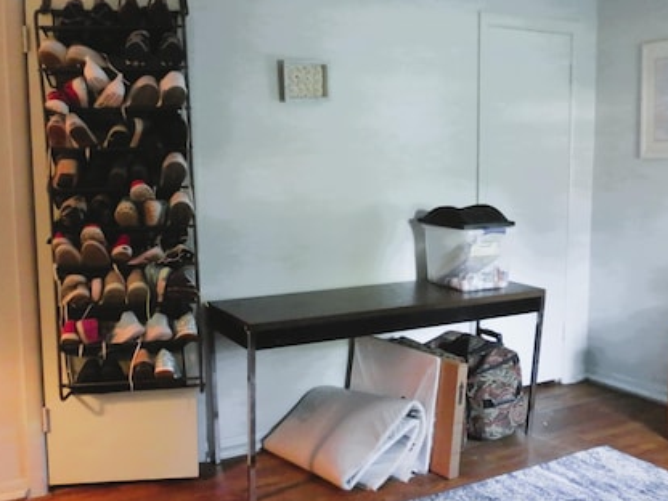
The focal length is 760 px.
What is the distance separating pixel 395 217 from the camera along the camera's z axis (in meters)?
3.65

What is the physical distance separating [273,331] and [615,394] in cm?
225

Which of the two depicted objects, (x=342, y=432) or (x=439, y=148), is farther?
(x=439, y=148)

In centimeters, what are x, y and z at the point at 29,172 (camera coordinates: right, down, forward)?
(-113, -29, 285)

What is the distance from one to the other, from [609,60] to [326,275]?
2060 mm

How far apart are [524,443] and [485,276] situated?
30.5 inches

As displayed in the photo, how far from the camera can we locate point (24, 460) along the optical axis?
295 centimetres

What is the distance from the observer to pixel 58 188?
275 centimetres

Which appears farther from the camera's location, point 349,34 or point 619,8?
point 619,8

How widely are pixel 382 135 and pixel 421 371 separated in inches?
43.9

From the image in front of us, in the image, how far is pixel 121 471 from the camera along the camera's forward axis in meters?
3.01

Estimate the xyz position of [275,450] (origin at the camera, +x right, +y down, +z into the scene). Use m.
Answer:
(-0.25, 0.87, 3.31)

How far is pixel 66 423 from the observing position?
296cm

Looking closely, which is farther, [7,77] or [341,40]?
[341,40]

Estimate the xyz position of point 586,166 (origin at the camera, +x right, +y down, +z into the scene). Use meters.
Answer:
(1.44, -0.48, 4.27)

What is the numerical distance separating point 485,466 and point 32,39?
245 cm

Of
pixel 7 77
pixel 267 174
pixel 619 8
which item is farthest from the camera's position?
pixel 619 8

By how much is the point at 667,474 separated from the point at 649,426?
0.59 metres

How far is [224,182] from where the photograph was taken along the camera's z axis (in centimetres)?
319

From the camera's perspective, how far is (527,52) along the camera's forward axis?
397cm

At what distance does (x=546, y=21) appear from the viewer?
401 centimetres

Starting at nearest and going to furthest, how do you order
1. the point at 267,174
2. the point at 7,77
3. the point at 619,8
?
the point at 7,77
the point at 267,174
the point at 619,8

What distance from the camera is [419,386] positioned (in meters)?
3.28
